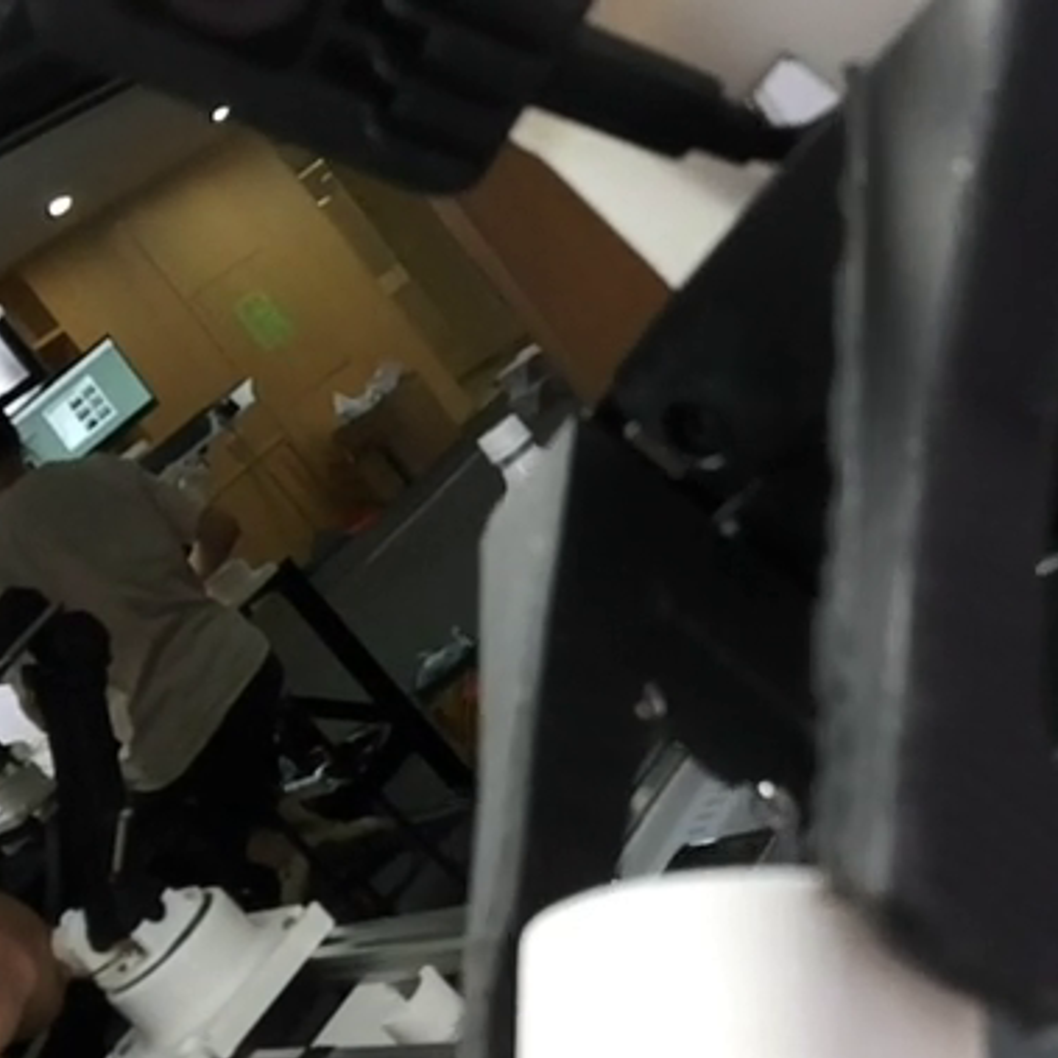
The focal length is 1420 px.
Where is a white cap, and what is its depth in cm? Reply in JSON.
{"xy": [716, 997], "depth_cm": 7.3}
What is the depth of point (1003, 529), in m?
0.082
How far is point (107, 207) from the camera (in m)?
4.115
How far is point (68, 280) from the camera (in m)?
4.068
